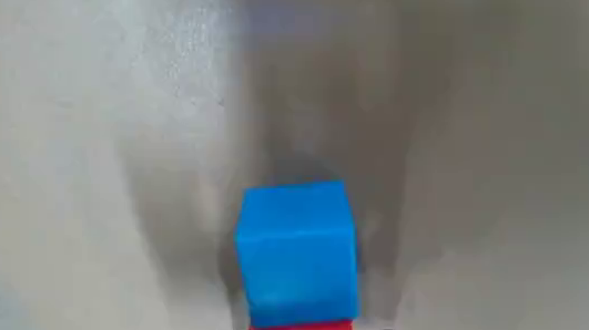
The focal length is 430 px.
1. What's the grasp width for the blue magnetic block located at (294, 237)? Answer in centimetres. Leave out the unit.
3.3
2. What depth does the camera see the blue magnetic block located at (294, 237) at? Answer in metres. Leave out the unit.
0.121
